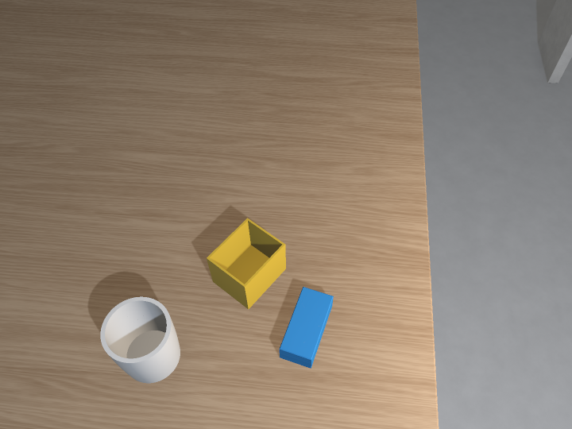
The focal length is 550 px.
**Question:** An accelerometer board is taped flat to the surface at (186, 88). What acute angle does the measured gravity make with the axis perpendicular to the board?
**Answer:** 0 degrees

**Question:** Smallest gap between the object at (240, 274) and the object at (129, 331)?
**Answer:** 7.2 centimetres

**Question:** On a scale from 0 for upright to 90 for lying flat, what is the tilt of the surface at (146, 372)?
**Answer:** 3 degrees

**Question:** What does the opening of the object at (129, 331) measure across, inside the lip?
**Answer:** 6.0 centimetres

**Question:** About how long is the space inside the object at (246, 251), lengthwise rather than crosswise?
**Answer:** 6.3 centimetres

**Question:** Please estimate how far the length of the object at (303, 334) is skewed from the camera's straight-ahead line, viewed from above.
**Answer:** 21 degrees

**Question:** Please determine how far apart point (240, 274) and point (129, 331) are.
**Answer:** 14.1 centimetres

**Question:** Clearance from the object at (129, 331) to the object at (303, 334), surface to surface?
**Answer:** 10.6 centimetres

